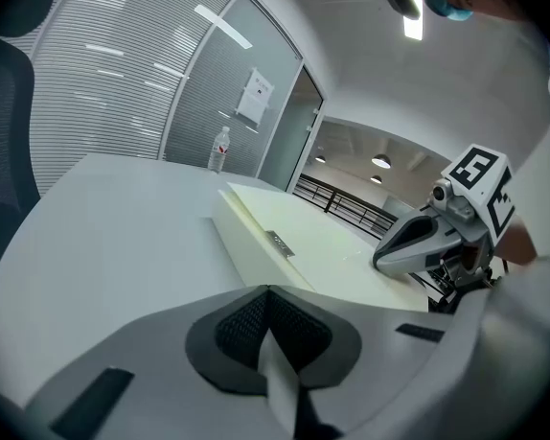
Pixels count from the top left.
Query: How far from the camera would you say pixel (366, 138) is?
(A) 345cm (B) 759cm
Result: A
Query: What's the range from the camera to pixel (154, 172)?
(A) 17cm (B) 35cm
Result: B
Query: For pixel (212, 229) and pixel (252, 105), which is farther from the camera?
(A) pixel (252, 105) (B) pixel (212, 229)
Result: A
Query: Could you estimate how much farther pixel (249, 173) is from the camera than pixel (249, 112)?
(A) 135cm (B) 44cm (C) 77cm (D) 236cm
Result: B
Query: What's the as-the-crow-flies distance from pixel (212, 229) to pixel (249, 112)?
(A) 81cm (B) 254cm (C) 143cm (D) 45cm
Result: C
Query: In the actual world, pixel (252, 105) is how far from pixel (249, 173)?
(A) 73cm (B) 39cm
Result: A
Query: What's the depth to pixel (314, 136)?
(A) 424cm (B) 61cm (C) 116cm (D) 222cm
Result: D
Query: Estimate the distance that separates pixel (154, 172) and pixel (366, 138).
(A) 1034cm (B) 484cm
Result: B
